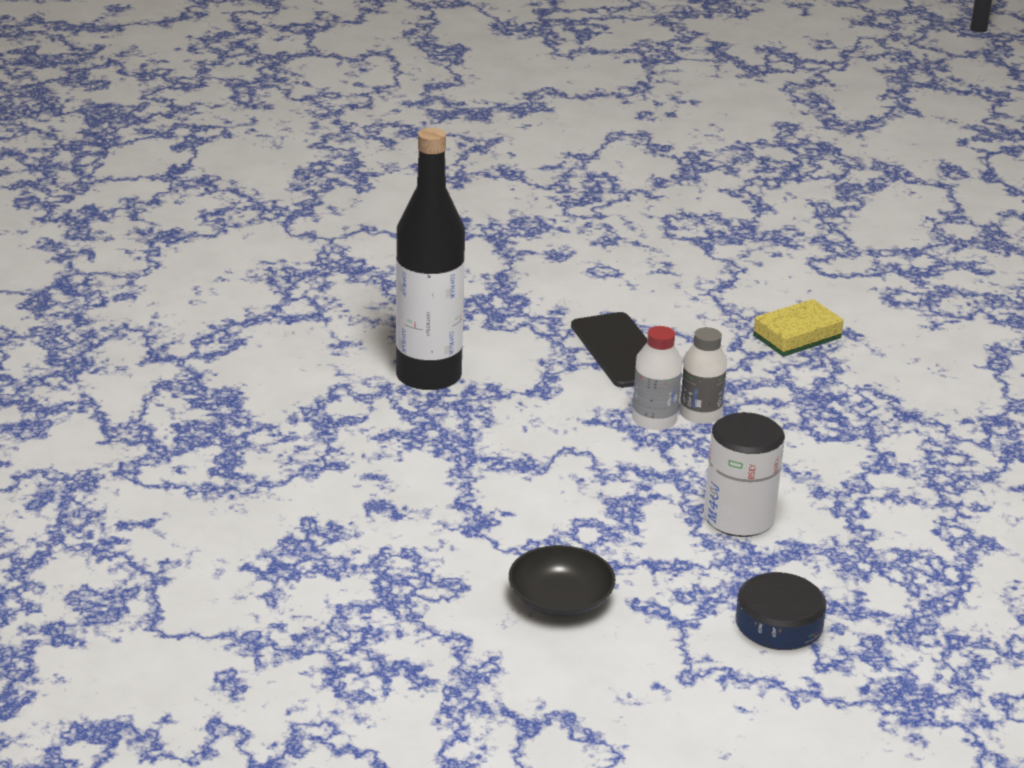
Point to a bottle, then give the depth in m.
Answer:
[430, 276], 2.275 m

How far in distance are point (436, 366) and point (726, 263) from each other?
482 mm

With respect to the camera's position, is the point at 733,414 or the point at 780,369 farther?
the point at 780,369

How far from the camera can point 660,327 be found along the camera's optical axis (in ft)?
7.447

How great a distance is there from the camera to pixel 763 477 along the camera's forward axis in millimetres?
2091

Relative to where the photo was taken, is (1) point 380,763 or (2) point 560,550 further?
(2) point 560,550

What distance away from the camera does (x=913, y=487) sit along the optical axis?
221.8 cm

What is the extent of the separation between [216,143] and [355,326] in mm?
541

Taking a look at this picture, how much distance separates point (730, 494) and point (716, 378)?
0.707 feet

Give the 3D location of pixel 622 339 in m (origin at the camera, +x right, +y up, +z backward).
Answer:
(0.130, 0.052, -2.447)

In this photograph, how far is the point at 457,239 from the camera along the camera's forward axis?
2.267m

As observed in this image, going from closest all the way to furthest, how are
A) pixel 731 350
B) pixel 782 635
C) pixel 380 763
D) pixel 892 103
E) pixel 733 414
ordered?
1. pixel 380 763
2. pixel 782 635
3. pixel 733 414
4. pixel 731 350
5. pixel 892 103

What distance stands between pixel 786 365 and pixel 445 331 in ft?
1.348

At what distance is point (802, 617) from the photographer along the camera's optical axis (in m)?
1.964

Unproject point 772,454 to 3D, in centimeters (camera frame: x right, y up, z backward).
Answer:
(26.1, -7.1, -208.1)

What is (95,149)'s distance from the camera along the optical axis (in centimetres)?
285.4

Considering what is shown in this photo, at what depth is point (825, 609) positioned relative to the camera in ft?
6.503

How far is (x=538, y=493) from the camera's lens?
2186mm
